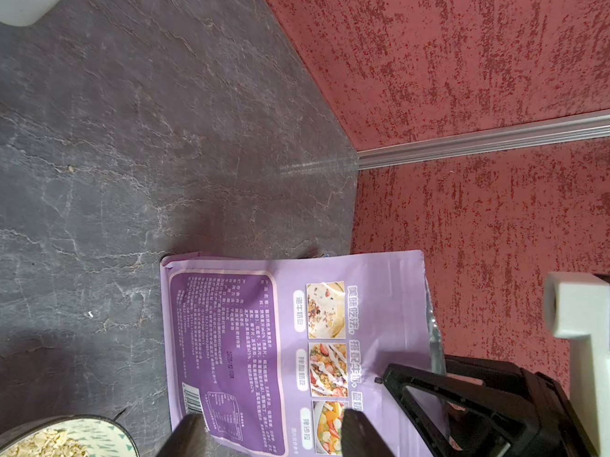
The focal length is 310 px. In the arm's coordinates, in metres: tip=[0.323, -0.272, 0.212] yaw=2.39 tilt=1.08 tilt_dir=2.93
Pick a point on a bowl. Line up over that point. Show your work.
Bowl: pixel (99, 434)
Spot straight below the gripper: (11, 335)
Offset right in the image ≈ 0.030 m
Offset up in the image ≈ -0.060 m
Image right, in the arm's axes = (cos(yaw), sin(yaw)) = (cos(2.39), sin(2.39)) = (-0.731, 0.683)
Image up, in the arm's axes = (-sin(yaw), cos(yaw)) = (-0.683, -0.731)
Move = offset right * image right + offset up * image up = 0.030 * (-0.731, 0.683) + (-0.060) * (-0.683, -0.731) = (0.019, 0.064) m
New position = tip + move = (0.323, -0.272) + (0.019, 0.064) = (0.342, -0.208) m
Distance to move = sqrt(0.019^2 + 0.064^2) = 0.067 m
Already lined up (within 0.02 m)? 0.067 >= 0.02, so no
